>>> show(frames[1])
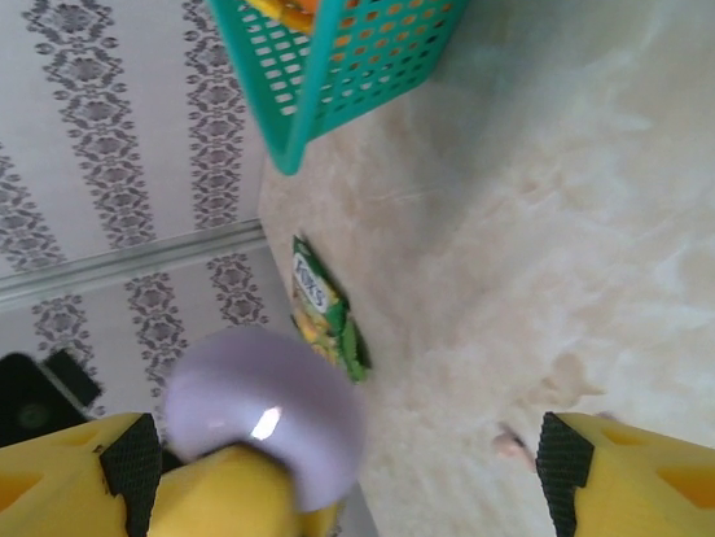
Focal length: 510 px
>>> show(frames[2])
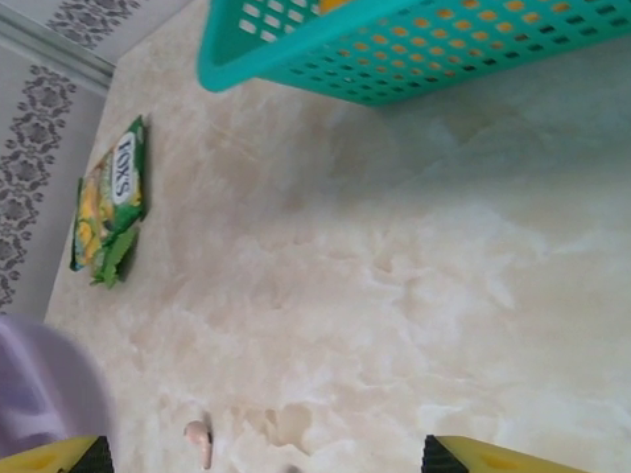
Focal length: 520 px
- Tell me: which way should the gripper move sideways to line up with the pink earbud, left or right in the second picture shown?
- Left.
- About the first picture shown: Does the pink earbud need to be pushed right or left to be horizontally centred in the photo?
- Left.
